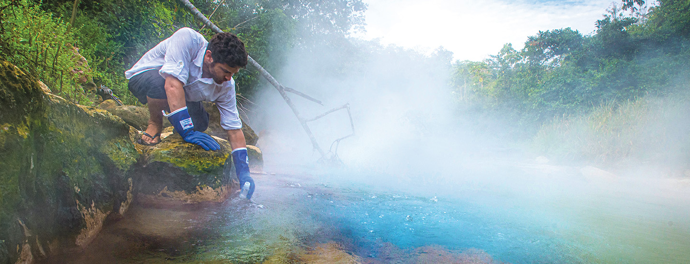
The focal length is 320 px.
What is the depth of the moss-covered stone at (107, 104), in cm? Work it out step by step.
Edges: (96, 107), (115, 101)
Real span: about 24.3 cm
Span in the image = sqrt((115 - 96)^2 + (107 - 101)^2) = 20 px
Distance = focal length * real span / span in the image = 320 * 24.3 / 20 = 388.8 cm
